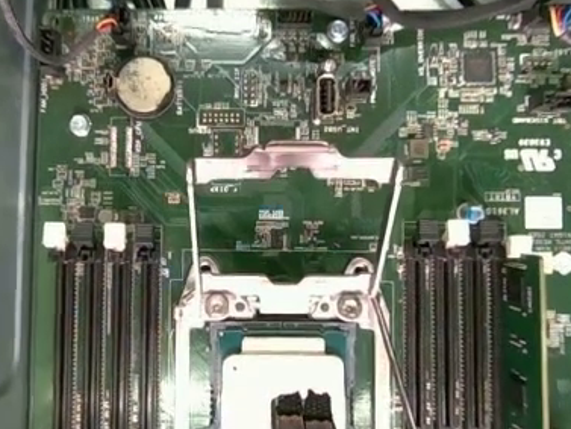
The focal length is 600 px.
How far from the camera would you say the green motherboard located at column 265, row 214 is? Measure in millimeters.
Maybe 218 millimeters.
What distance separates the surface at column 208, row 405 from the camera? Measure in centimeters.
Its depth is about 21.4 centimeters.
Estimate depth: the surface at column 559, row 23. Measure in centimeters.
The camera is 20.7 centimeters from the surface at column 559, row 23.
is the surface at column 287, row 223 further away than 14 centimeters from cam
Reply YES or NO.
YES
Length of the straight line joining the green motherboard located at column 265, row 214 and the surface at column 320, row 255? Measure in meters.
I'd say 0.024 meters.
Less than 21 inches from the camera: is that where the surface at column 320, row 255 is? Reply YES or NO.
YES
